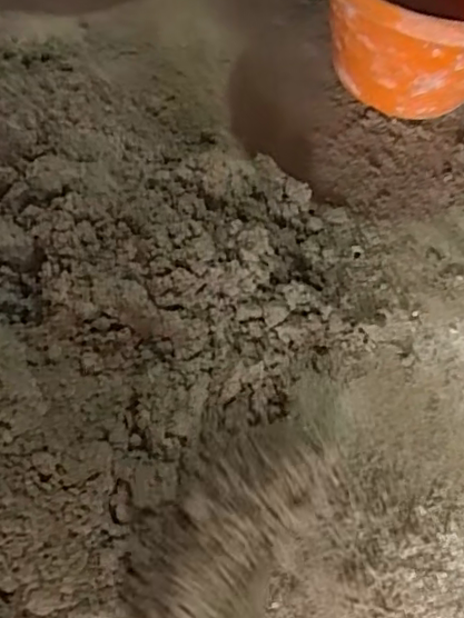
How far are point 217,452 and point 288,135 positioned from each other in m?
0.345

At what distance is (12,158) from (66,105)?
0.209 feet

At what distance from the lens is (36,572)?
0.438 meters

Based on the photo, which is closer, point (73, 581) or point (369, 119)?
point (73, 581)

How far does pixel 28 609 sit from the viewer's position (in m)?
0.434

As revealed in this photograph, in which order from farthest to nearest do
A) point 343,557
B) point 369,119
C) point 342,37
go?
point 369,119 → point 342,37 → point 343,557

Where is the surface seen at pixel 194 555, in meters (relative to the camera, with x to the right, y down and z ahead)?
(-0.023, 0.155, 0.428)

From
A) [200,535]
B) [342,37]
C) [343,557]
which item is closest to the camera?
[200,535]

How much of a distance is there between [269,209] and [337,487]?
24.1 centimetres

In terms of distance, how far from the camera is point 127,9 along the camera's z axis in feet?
2.377

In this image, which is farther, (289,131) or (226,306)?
(289,131)

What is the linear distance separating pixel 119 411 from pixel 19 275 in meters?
0.136

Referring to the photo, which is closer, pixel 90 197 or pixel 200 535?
pixel 200 535

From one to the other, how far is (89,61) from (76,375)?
34.1 centimetres

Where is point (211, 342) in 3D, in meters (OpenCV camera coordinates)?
(-0.015, 0.026, 0.515)

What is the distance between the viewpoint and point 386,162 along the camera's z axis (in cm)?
64.2

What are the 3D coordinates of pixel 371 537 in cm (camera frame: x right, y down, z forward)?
(10.0, 16.3, 48.1)

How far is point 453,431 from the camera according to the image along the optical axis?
0.523m

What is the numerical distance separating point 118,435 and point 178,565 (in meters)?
0.109

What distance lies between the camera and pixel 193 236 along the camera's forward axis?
1.671 ft

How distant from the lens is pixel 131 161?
1.812 ft

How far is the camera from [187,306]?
497 millimetres

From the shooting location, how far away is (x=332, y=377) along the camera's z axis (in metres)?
0.539
